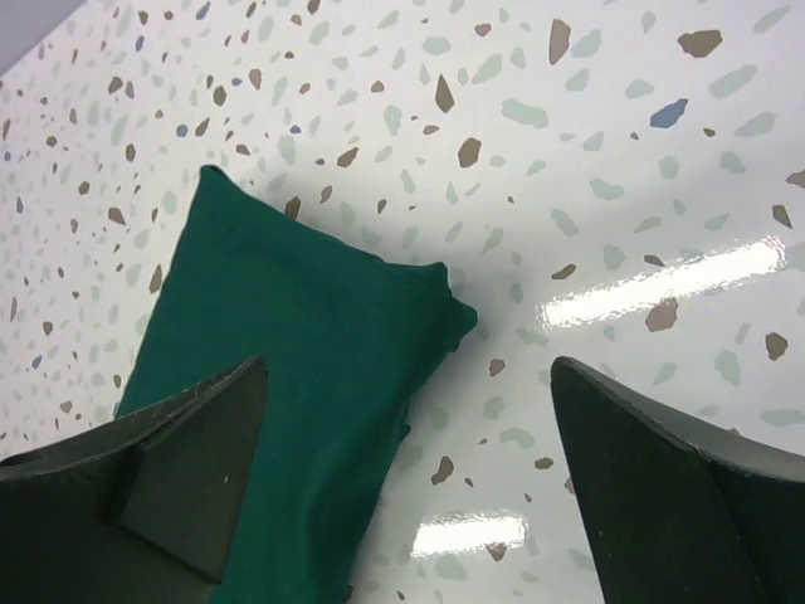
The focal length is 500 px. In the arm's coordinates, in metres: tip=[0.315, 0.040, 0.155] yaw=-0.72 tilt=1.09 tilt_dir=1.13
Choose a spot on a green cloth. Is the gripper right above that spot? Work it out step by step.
Green cloth: at (354, 330)
Going straight down, the gripper lands at: (533, 375)
Gap right in the image ≈ -0.073 m
Gap up in the image ≈ 0.022 m
Image right, in the arm's axes = (cos(yaw), sin(yaw)) = (cos(-0.72), sin(-0.72)) = (0.752, -0.659)
Image up, in the arm's axes = (-sin(yaw), cos(yaw)) = (0.659, 0.752)
Move = gap right × image right + gap up × image up = -0.073 × (0.752, -0.659) + 0.022 × (0.659, 0.752) = (-0.040, 0.065) m
New position = tip + move = (0.315, 0.040) + (-0.040, 0.065) = (0.275, 0.105) m
Distance to move = √((-0.040)² + 0.065²) = 0.076 m
Lined up (within 0.02 m)? 0.076 ≥ 0.02, so no
